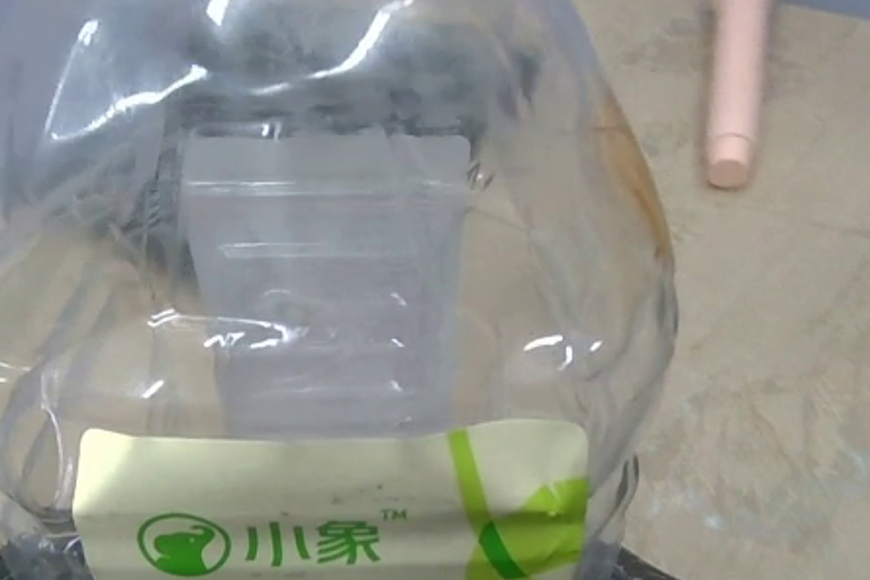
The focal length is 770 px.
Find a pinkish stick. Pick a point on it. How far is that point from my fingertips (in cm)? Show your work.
Where the fingertips would meet: pixel (328, 518), depth ≈ 14.8 cm
Pinkish stick: pixel (741, 63), depth ≈ 51.6 cm
Ahead = object depth − fingertip depth = 51.6 − 14.8 = 36.8 cm
Right of the fingertips ≈ 26.1 cm
Down from the fingertips ≈ -24.8 cm
Total distance = √(ahead² + right² + down²) = √(36.8² + 26.1² + (-24.8)²) = 51.5 cm
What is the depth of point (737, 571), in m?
0.358
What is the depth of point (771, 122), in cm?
52.3
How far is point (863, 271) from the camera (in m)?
0.442
